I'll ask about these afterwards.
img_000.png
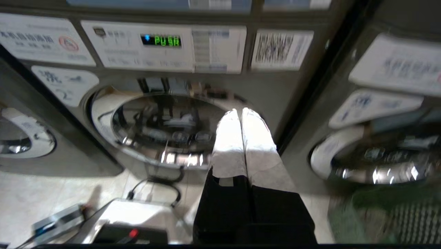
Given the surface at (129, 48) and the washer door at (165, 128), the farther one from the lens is the washer door at (165, 128).
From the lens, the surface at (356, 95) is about 49.7 cm away.
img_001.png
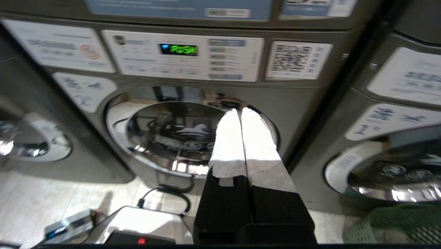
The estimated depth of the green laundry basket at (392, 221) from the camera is 91.4 cm.
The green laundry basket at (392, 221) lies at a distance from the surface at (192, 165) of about 85.7 cm.
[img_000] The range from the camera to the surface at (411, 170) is 80.1 cm.
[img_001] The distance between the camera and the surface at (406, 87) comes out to 42.0 cm.
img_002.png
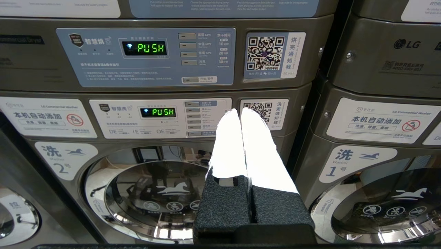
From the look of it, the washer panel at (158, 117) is 46.6 cm from the camera.
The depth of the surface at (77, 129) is 48.5 cm.
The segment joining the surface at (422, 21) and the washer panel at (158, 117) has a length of 47.8 cm.
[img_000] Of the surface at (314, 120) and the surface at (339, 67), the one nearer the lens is the surface at (339, 67).
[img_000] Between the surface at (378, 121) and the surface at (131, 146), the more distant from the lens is the surface at (131, 146).
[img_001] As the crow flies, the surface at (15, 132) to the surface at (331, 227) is 140.8 cm.
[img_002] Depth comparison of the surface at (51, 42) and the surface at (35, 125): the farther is the surface at (35, 125).
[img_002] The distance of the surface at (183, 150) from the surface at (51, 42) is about 32.3 cm.
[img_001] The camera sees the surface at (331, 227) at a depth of 110.2 cm.
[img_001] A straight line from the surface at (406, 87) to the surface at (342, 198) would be 64.7 cm long.
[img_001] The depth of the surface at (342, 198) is 92.3 cm.
